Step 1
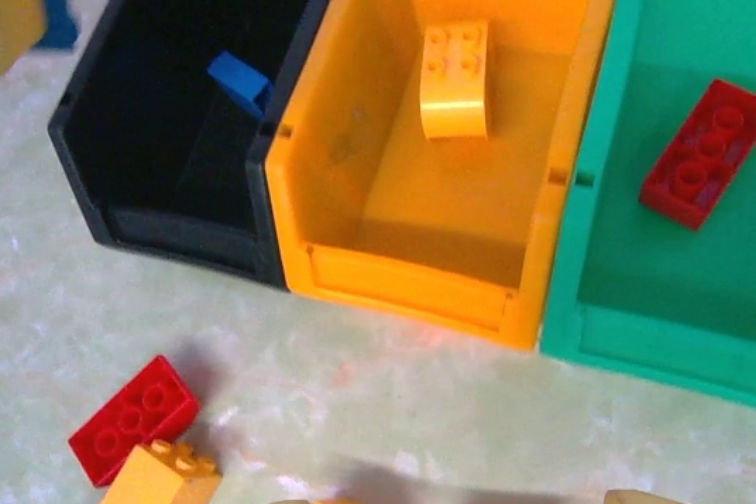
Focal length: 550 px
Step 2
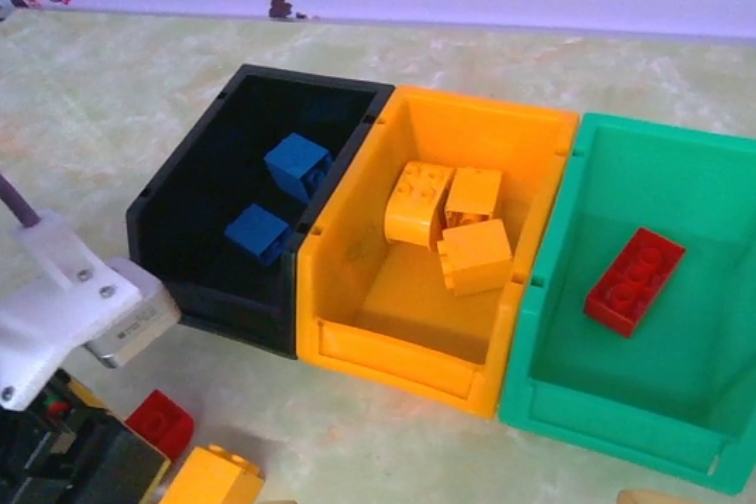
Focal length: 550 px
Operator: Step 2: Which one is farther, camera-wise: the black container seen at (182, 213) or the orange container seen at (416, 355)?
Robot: The black container
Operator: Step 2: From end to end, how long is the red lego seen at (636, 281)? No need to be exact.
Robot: ~67 millimetres
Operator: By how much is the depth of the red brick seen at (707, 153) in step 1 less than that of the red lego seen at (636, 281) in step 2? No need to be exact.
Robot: 75 millimetres
